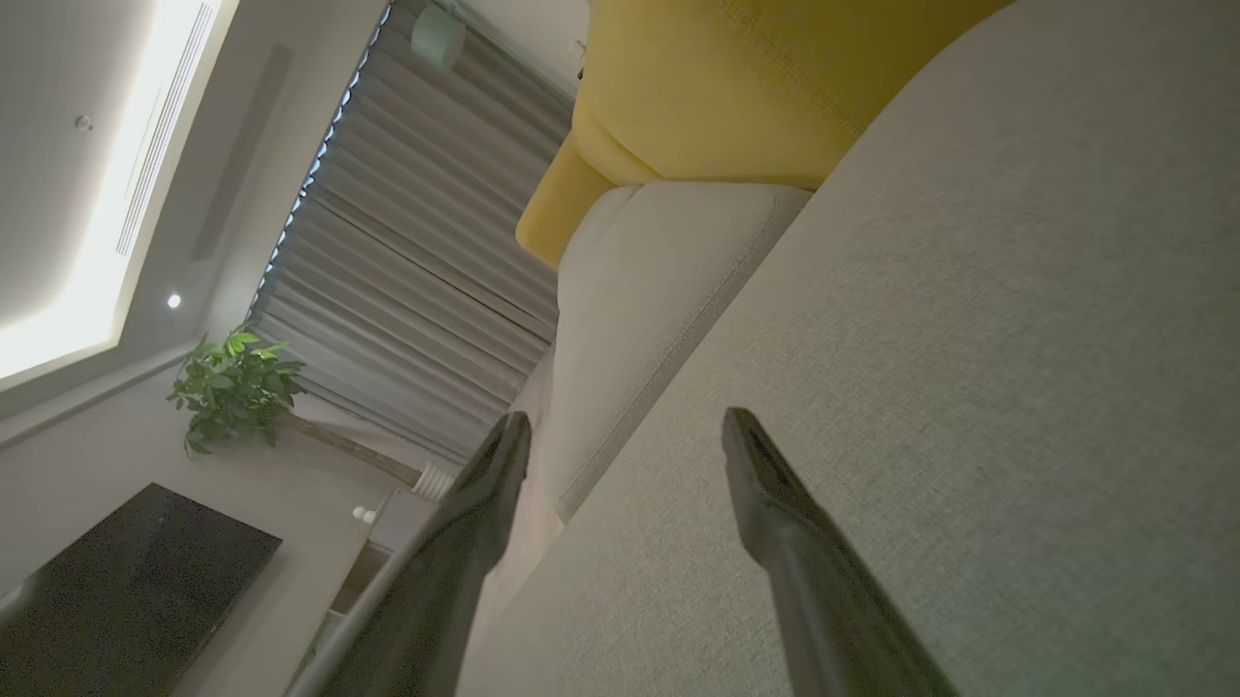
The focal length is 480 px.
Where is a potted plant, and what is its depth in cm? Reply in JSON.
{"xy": [232, 387], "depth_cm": 277.0}
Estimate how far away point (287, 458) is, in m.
3.039
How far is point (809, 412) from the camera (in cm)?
24.5
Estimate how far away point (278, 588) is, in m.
2.388
